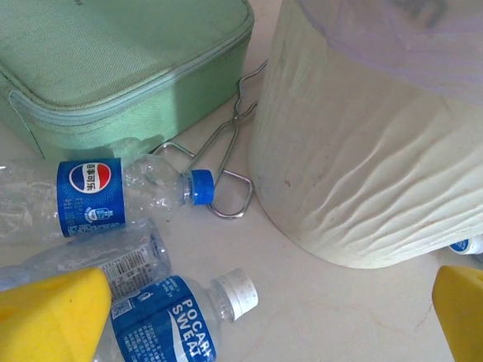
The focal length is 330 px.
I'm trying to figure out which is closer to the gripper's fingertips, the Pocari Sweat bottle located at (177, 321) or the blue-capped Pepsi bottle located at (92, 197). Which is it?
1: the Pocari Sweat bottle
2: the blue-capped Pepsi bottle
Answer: 1
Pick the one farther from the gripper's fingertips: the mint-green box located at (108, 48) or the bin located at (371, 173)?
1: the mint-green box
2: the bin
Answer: 1
